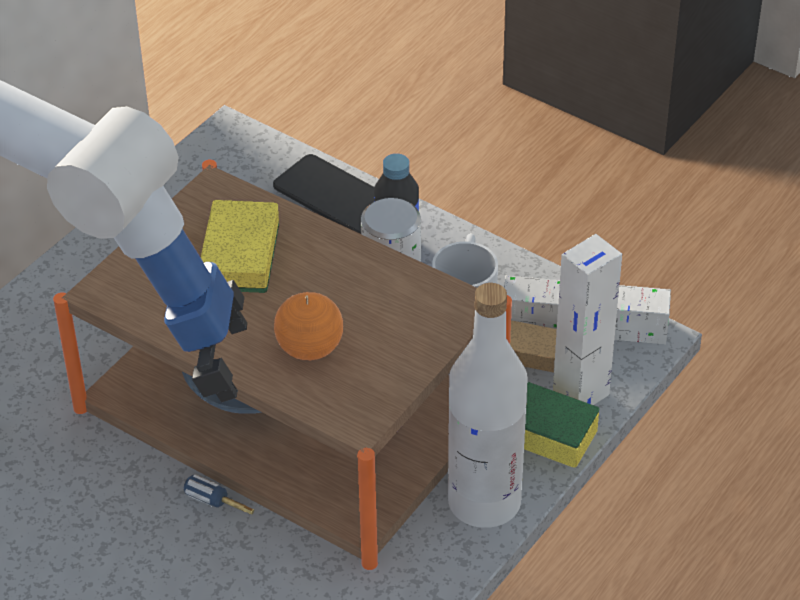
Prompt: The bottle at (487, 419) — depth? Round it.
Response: 2.0 metres.

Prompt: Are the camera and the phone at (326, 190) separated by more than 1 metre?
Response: Yes.

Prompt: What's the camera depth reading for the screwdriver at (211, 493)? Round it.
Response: 2.1 metres.

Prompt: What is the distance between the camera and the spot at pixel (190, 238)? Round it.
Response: 2.2 metres.

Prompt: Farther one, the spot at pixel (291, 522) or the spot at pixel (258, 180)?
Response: The spot at pixel (258, 180).

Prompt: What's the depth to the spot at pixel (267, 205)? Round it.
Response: 2.1 metres.

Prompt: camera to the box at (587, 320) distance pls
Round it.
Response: 2.1 metres.

